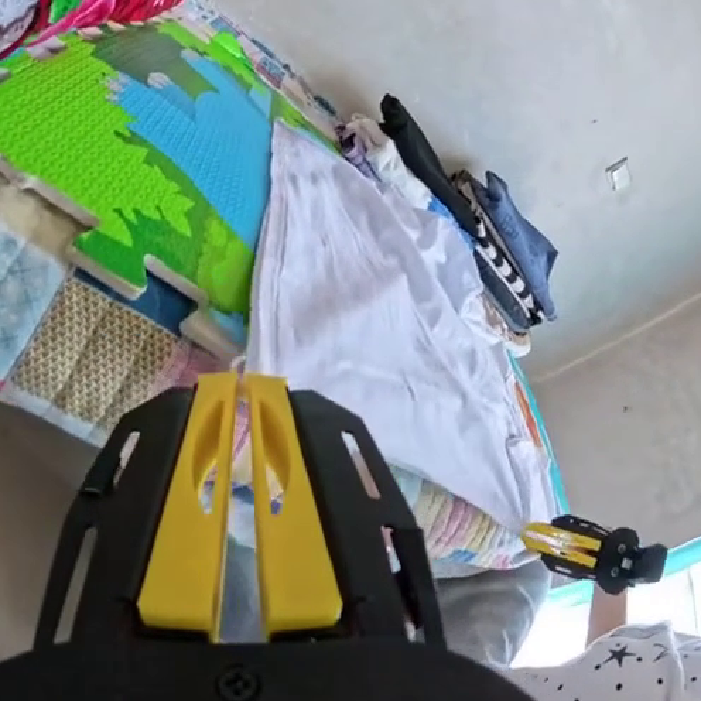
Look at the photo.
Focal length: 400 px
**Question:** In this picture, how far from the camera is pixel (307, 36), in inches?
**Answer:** Its depth is about 36.1 in.

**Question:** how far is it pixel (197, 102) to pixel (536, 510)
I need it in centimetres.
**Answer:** Around 85.6 cm, point to point.

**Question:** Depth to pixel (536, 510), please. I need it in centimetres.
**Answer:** Close to 70.9 cm.

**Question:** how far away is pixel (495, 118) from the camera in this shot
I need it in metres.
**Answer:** That's 1.156 m.

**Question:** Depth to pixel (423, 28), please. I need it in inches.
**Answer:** Around 36.6 in.

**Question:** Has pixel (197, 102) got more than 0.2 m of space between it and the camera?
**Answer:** Yes

